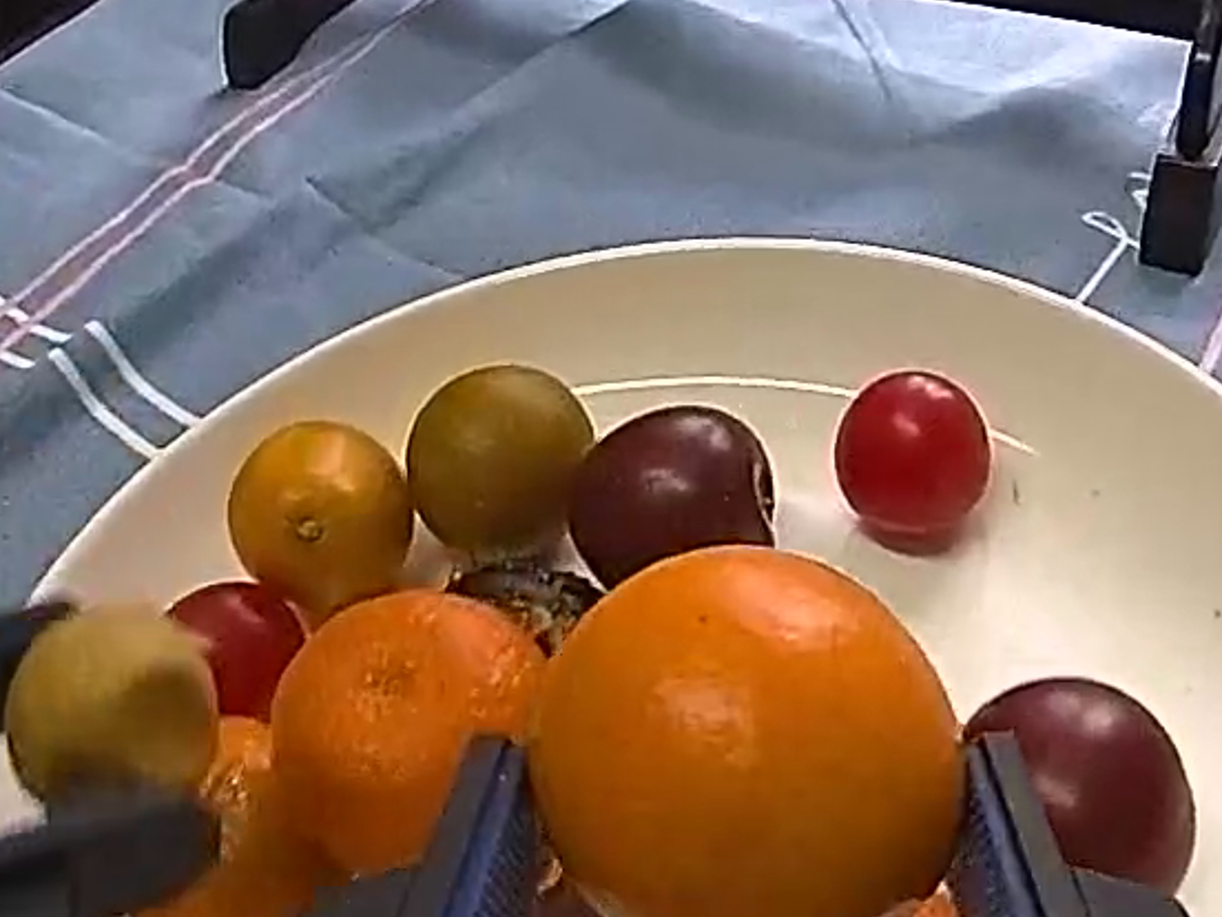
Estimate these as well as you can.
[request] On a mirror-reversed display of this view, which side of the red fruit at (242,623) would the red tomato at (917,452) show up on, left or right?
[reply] Left
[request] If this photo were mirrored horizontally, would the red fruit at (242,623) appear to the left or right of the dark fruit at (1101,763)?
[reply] Right
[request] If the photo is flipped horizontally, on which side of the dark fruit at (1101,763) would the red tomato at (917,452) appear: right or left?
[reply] Right
